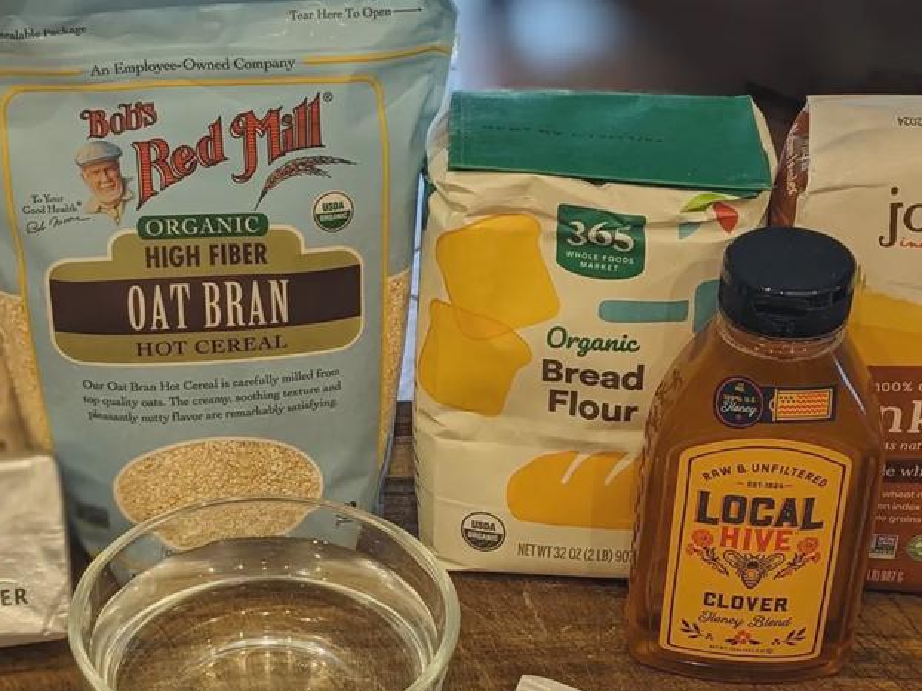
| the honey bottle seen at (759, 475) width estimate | 0.082 metres |
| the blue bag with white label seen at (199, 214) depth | 1.040 metres |
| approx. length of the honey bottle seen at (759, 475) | 0.158 metres |
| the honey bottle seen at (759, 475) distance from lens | 1.006 metres |
